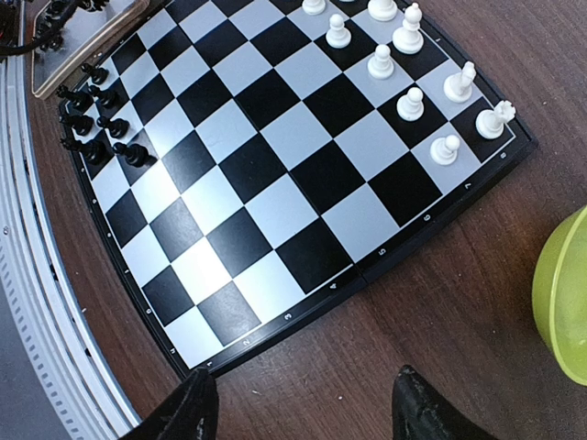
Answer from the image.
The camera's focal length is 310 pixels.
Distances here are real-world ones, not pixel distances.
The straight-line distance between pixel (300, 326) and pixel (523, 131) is 182 mm.
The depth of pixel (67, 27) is 256 mm.
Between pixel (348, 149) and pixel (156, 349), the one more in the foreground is pixel (348, 149).
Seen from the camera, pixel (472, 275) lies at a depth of 171 mm.
